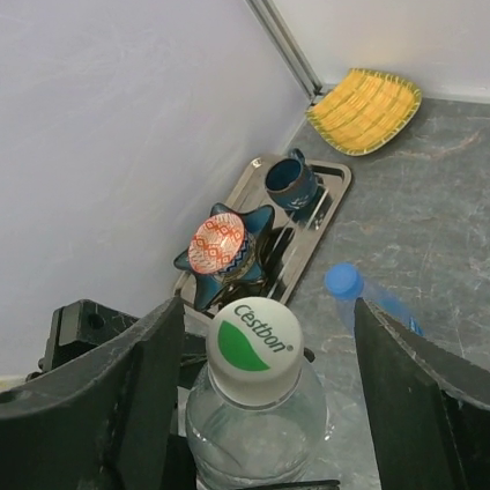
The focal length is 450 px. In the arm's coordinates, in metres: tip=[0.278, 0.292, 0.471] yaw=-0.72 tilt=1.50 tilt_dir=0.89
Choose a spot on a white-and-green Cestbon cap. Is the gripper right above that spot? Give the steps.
White-and-green Cestbon cap: pixel (255, 335)
Spot straight below the gripper: (276, 313)
Gap right in the picture ≈ -0.006 m
Gap up in the picture ≈ -0.007 m
Picture right, in the arm's axes = (cos(yaw), sin(yaw)) = (cos(-0.72), sin(-0.72)) = (0.752, -0.659)
Picture up, in the arm's axes = (-sin(yaw), cos(yaw)) = (0.659, 0.752)
Move = gap right × picture right + gap up × picture up = -0.006 × (0.752, -0.659) + (-0.007) × (0.659, 0.752) = (-0.009, -0.001) m
New position = tip + move = (0.278, 0.292) + (-0.009, -0.001) = (0.269, 0.291) m
Distance to move = √((-0.009)² + (-0.001)²) = 0.009 m
Lined up (within 0.02 m)? 0.009 < 0.02, so yes
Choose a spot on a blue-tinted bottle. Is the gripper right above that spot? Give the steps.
Blue-tinted bottle: pixel (344, 283)
Spot straight below the gripper: (276, 313)
Gap right in the picture ≈ -0.056 m (as if seen from straight overhead; perspective puts the point's pixel right of the landing spot)
Gap up in the picture ≈ 0.145 m
Picture right, in the arm's axes = (cos(yaw), sin(yaw)) = (cos(-0.72), sin(-0.72)) = (0.752, -0.659)
Picture up, in the arm's axes = (-sin(yaw), cos(yaw)) = (0.659, 0.752)
Move = gap right × picture right + gap up × picture up = -0.056 × (0.752, -0.659) + 0.145 × (0.659, 0.752) = (0.053, 0.146) m
New position = tip + move = (0.278, 0.292) + (0.053, 0.146) = (0.331, 0.438) m
Distance to move = √(0.053² + 0.146²) = 0.155 m
Lined up (within 0.02 m)? 0.155 ≥ 0.02, so no
